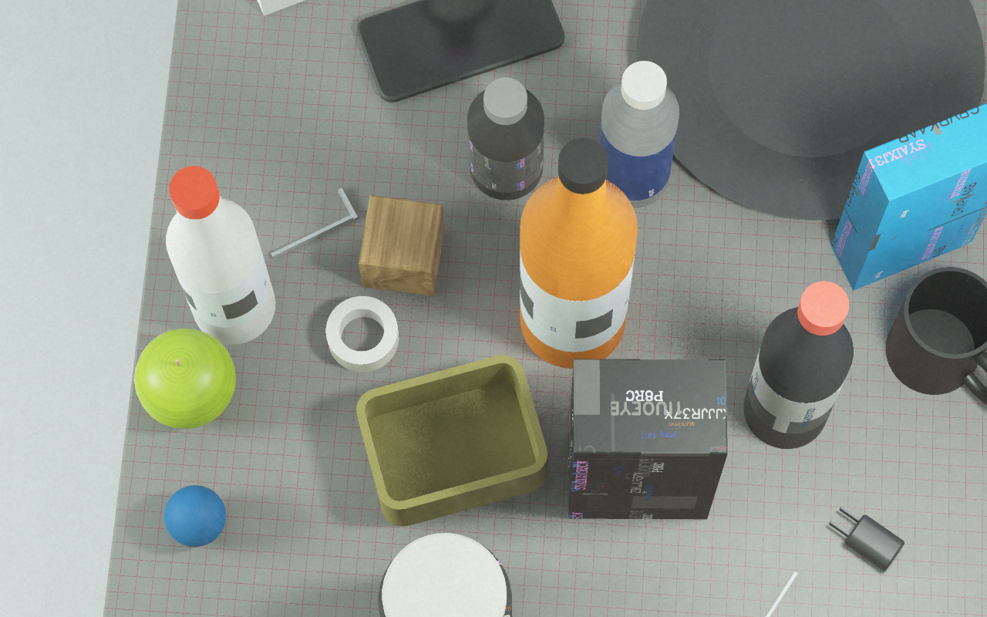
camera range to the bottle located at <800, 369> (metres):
1.55
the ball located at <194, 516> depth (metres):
1.64
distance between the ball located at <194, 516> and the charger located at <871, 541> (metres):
0.46
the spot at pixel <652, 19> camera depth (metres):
1.79
